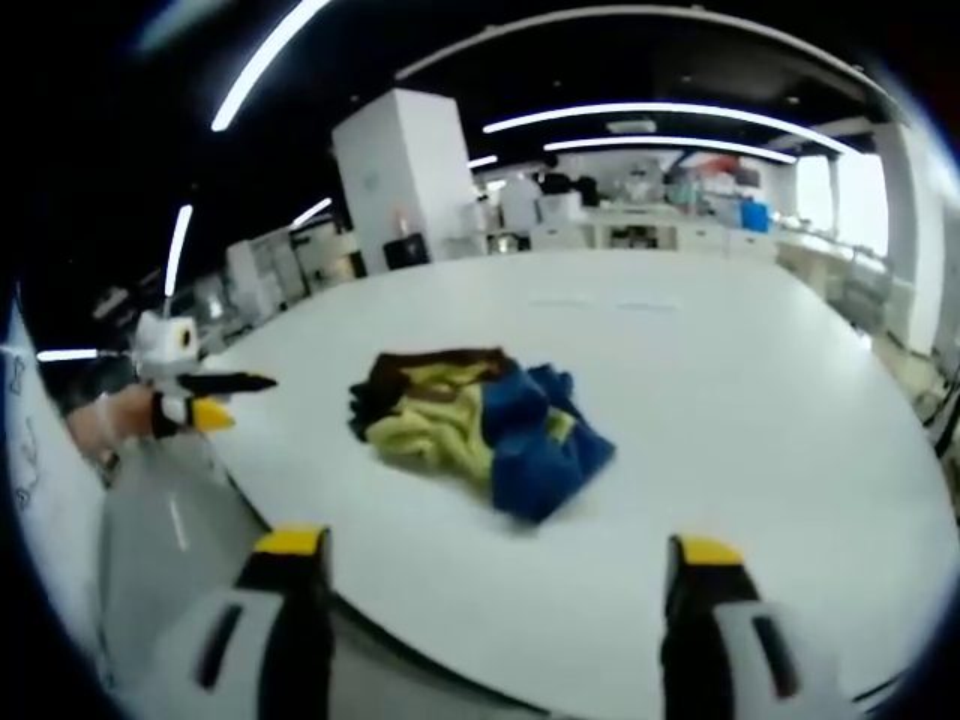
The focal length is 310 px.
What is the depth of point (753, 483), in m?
0.181
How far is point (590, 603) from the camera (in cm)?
15.2
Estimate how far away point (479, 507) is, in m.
0.235
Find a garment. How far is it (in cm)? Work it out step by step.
Location: (480, 420)
Opposite edges: (457, 476), (511, 358)
Size in pixels = √((511 - 457)² + (476 - 358)²) = 130 px
Actual size ≈ 11.6 cm
Depth = focal length × actual size / size in pixels = 310 × 11.6 / 130 = 27.7 cm
